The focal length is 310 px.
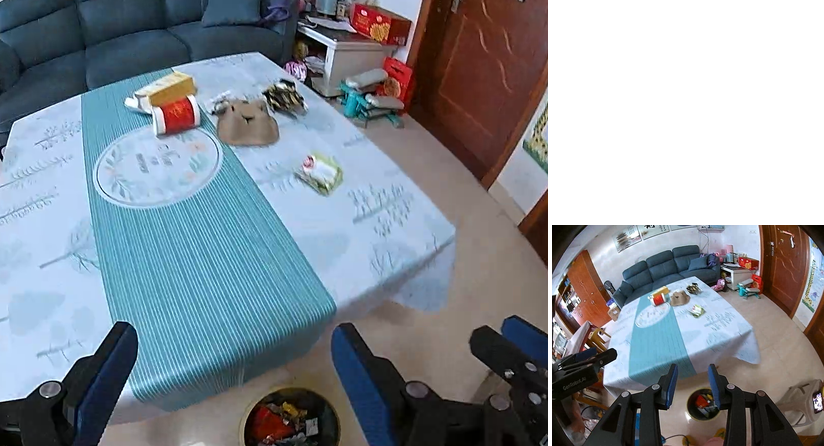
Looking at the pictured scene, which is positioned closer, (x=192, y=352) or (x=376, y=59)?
(x=192, y=352)

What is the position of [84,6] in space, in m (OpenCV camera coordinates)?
(-1.159, -1.442, 1.385)

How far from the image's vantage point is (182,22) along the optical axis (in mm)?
1754

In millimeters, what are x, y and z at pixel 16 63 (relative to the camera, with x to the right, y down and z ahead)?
(-1497, -1006, 1210)

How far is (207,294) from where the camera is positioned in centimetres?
32.5

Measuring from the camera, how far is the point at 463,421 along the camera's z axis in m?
0.068

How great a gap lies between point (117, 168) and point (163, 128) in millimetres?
97

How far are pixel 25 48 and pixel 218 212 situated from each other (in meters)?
2.034

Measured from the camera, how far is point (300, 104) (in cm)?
52.7

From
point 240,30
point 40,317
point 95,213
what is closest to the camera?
point 40,317

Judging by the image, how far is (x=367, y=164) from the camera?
1.616 ft

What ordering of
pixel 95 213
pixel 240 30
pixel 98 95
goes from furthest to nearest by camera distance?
pixel 240 30 → pixel 98 95 → pixel 95 213

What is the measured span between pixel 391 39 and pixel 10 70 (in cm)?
233.5

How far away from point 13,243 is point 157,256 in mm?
231

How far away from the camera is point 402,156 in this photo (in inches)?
64.86

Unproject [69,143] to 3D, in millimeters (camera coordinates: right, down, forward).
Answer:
(-366, -150, 468)

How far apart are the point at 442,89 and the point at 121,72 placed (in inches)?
81.46

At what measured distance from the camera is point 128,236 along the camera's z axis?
0.359 metres

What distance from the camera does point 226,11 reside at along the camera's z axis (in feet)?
5.284

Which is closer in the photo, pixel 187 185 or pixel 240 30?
pixel 187 185

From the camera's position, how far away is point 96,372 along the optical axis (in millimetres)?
78

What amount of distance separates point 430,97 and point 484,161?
0.618 meters

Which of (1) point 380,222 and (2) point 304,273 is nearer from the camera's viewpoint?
(2) point 304,273
